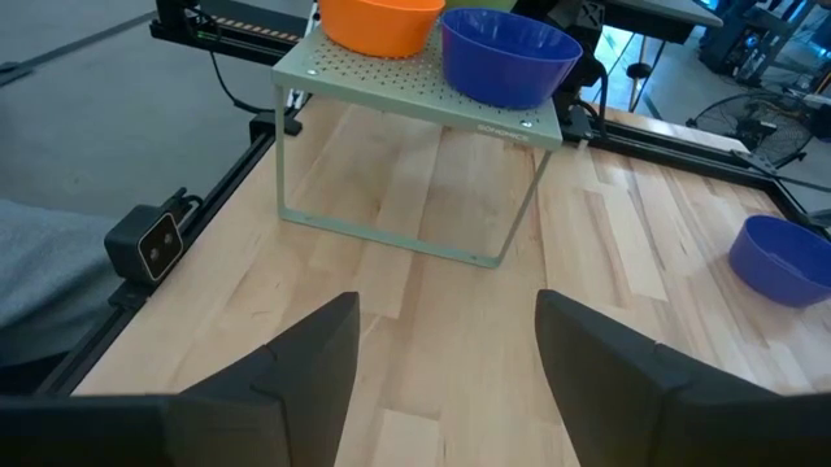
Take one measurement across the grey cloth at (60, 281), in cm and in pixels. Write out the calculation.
Real size ≈ 19.8 cm
Opposite edges: (60, 212), (60, 352)
Apparent size = 352 - 212 = 140 px
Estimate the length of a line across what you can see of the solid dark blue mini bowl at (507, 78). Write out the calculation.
Real size ≈ 10.0 cm
Opposite edges: (442, 44), (566, 75)
Apparent size = sqrt((566 - 442)^2 + (75 - 44)^2) = 128 px
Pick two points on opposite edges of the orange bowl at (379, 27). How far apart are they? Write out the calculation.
Real size ≈ 9.4 cm
Opposite edges: (323, 29), (430, 29)
Apparent size = 430 - 323 = 107 px
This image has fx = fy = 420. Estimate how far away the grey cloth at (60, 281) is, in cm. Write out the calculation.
Distance = focal length * real size / apparent size = 420 * 19.8 / 140 = 59.4 cm
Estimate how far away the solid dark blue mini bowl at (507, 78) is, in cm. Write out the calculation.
Distance = focal length * real size / apparent size = 420 * 10.0 / 128 = 32.8 cm
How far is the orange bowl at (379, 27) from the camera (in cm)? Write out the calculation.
Distance = focal length * real size / apparent size = 420 * 9.4 / 107 = 36.9 cm
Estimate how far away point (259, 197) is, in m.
0.444
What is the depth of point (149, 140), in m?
1.869
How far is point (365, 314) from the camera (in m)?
0.362
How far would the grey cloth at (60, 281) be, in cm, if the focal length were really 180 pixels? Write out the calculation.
Distance = focal length * real size / apparent size = 180 * 19.8 / 140 = 25.5 cm
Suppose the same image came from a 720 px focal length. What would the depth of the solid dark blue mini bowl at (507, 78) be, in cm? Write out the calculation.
Distance = focal length * real size / apparent size = 720 * 10.0 / 128 = 56.2 cm
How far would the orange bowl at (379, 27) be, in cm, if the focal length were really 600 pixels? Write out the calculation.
Distance = focal length * real size / apparent size = 600 * 9.4 / 107 = 52.7 cm
